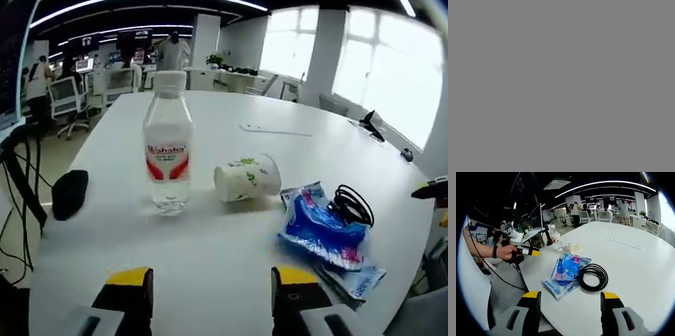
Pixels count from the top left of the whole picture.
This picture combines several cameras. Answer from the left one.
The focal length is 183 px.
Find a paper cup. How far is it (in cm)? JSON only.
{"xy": [247, 178], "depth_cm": 24.2}
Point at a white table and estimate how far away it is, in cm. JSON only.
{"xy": [216, 241], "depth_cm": 22.0}
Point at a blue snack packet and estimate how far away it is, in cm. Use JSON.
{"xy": [324, 229], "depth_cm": 20.3}
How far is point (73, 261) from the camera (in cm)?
16.4
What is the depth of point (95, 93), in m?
2.790
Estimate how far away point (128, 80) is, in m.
1.931
